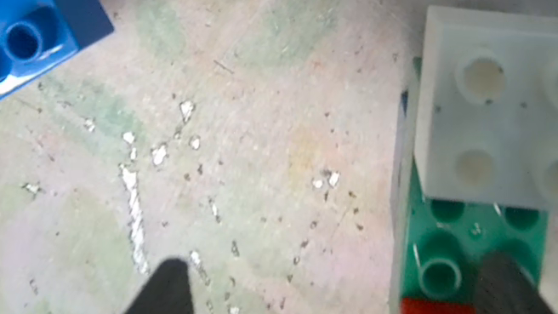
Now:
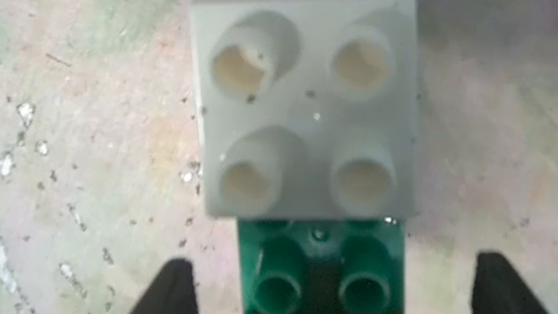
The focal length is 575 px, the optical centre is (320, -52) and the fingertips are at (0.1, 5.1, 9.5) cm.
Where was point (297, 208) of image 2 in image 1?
[505, 195]
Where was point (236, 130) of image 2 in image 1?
[472, 125]
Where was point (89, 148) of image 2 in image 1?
[236, 148]
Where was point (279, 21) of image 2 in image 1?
[517, 44]
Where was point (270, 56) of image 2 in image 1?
[508, 70]
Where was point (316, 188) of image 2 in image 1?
[523, 180]
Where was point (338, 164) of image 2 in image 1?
[546, 163]
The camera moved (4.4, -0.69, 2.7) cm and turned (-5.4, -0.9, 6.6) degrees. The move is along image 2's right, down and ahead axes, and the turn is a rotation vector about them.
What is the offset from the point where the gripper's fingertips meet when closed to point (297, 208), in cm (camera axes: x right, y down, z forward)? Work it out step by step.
Match in image 1: (505, 195)
Lens distortion: small
Corrected for the turn = (505, 195) rotated by (5.4, 0.9, -6.6) degrees = (532, 112)
Shift in x = 532 − 297 = 235 px
Pixels from centre = 532 − 320 = 212 px
Depth = (focal length × move right − pixels from centre × move ahead) ÷ shift = (575 × 4.4 − 212 × 2.7) ÷ 235 = (2530 − 572.4) ÷ 235 = 1957.6 ÷ 235 = 8.3 cm
Right of the camera ≈ -0.3 cm
Down from the camera ≈ 3.5 cm
From the fingertips = (right, down, depth) − fingertips = (-0.3, 3.5, 8.3) − (0.1, 5.1, 9.5) = (-0.4, -1.6, -1.2) cm
Between the fingers? no
